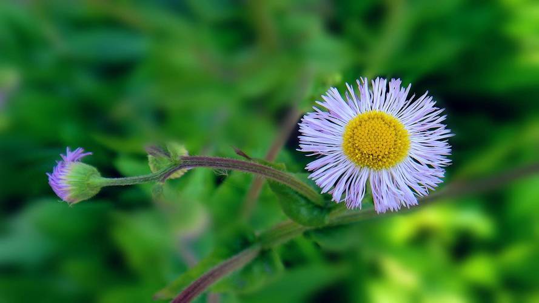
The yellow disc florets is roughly 0.01 m across.
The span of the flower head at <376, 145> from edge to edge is 0.02 m.
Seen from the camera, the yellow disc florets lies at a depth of 0.11 m.
